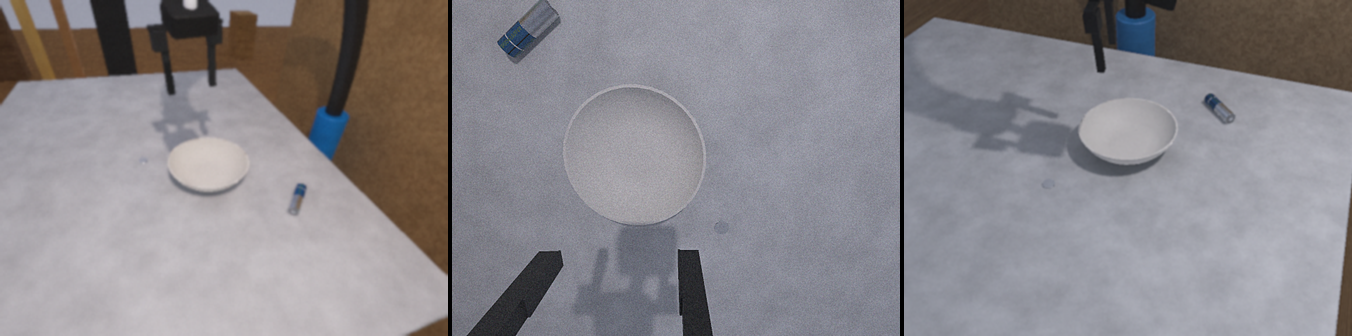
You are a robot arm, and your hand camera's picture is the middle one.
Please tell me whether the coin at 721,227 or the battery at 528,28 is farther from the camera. The coin
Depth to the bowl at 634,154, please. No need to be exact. 28 centimeters
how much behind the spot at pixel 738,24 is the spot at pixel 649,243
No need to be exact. 7 centimeters
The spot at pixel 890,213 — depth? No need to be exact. 30 centimeters
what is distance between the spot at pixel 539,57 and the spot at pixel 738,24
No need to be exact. 23 centimeters
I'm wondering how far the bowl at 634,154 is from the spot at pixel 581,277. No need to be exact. 21 centimeters
